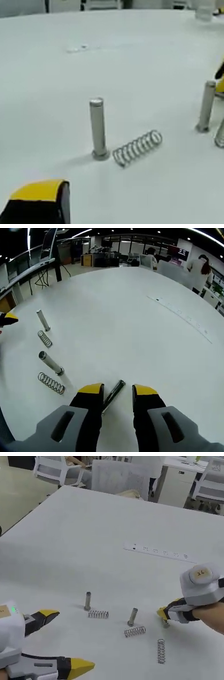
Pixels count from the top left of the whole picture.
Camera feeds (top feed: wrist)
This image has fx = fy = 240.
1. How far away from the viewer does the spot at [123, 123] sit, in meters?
That's 0.280 m.
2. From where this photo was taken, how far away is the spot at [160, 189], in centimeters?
19.1 cm or so.
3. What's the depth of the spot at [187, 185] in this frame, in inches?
7.6 in, roughly.
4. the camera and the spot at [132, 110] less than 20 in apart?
yep
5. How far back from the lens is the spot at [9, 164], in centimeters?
21.9 cm.
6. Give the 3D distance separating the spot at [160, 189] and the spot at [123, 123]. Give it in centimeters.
Somewhere around 10.5 cm.
